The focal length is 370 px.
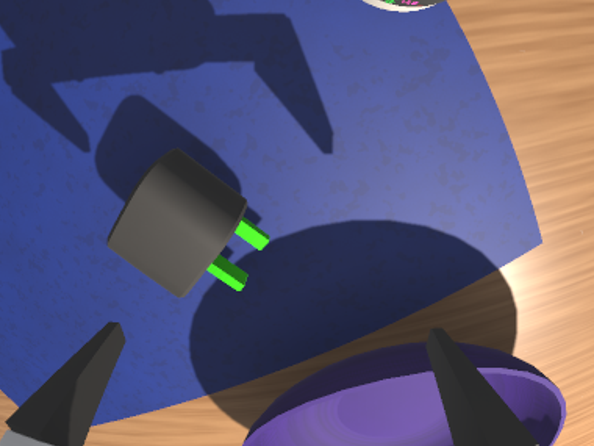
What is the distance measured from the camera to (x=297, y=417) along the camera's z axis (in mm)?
202

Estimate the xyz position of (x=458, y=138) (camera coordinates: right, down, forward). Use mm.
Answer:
(66, -34, 139)

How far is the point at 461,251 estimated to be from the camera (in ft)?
0.529

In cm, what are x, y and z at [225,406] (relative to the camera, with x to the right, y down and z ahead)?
(-4.7, 12.1, 22.1)

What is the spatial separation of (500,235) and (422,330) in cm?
6.5

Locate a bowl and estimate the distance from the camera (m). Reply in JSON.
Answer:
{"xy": [385, 418], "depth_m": 0.213}

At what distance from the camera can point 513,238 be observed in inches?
6.18

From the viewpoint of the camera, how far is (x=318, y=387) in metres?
0.139

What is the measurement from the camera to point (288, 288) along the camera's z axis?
0.574 feet

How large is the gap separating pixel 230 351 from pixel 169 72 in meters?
0.146

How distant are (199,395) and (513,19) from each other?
266 mm

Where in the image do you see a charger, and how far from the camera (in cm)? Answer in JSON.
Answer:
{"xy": [182, 226], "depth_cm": 12.1}

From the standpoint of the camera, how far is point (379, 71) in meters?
0.130

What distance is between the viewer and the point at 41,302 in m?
0.195

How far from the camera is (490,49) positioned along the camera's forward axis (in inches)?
4.82
